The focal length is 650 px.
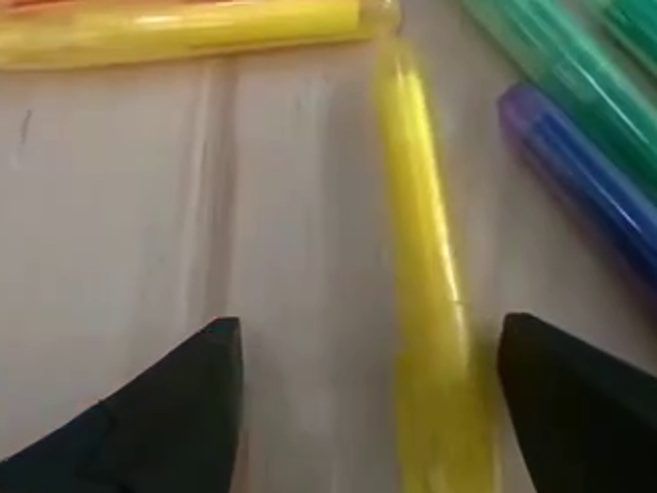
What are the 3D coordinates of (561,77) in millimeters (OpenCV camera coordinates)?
(43, -31, 119)

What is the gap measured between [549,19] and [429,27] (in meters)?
0.023

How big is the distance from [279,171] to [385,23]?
0.036m

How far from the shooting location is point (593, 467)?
0.082 meters

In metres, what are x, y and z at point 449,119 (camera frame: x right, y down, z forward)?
(0.023, -0.024, 0.122)

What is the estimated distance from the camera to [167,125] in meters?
0.125

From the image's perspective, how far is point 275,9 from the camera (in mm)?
123

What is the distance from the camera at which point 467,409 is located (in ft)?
0.341

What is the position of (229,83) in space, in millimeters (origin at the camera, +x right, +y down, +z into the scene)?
(-19, -32, 127)

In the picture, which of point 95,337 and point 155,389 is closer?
point 155,389

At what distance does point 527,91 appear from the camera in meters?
0.120

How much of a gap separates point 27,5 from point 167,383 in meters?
0.090

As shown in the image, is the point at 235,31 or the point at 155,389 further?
the point at 235,31

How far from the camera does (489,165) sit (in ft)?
0.392

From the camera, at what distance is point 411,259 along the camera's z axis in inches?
4.39

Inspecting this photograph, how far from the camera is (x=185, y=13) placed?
0.406ft

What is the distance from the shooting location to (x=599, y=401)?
0.264ft

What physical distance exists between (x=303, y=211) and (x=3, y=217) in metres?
0.057

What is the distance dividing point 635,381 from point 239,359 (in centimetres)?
5.5

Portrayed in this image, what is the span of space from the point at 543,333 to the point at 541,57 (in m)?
0.053
